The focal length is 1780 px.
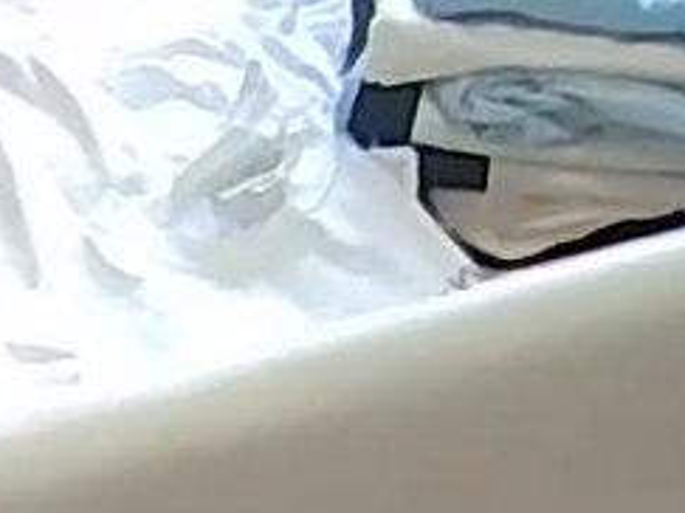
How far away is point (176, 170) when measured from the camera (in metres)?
1.010

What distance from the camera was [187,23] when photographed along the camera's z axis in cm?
113.2

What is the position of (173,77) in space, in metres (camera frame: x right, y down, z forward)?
(-0.102, -0.108, 1.080)

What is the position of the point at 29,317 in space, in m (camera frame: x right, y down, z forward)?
(-0.162, 0.031, 0.917)

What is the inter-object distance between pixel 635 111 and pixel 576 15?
6.0cm

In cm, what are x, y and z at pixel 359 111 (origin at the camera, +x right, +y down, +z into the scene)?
(0.9, -8.1, 100.3)

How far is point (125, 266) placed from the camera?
94.9cm

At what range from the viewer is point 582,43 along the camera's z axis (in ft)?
3.178

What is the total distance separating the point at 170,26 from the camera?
112.5 cm

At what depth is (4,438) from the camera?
1.025ft

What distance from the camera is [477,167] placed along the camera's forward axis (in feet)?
3.272

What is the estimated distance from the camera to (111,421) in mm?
321

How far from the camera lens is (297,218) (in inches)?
37.82

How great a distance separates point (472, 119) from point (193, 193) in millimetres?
158
